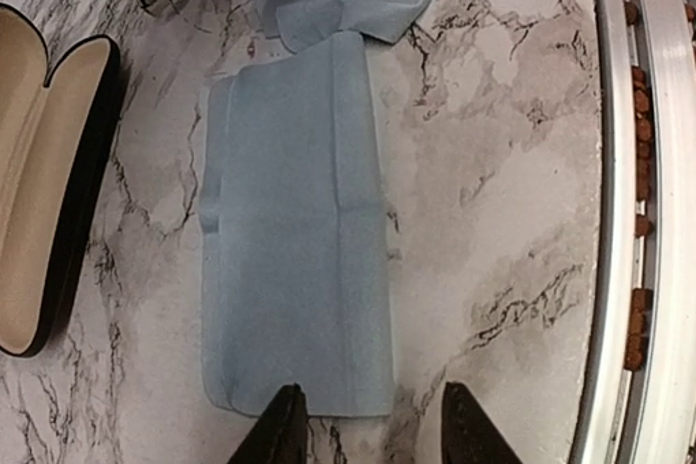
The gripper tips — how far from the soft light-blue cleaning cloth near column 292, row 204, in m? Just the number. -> 0.085
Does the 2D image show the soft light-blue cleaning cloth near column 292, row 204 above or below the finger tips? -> above
